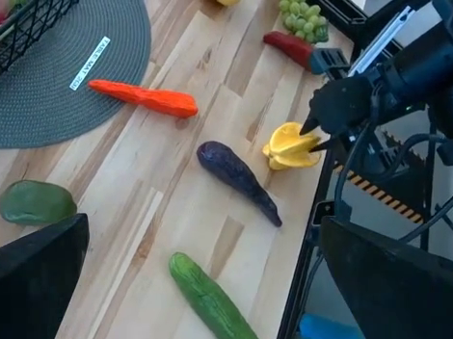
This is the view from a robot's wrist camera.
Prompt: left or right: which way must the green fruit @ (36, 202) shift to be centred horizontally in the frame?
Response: Right

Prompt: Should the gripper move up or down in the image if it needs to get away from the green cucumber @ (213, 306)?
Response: Up

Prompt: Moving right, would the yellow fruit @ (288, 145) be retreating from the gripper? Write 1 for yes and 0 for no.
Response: 1

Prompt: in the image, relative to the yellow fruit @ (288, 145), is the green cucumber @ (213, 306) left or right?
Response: Left

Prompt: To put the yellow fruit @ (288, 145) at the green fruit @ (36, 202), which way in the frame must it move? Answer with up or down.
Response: Down

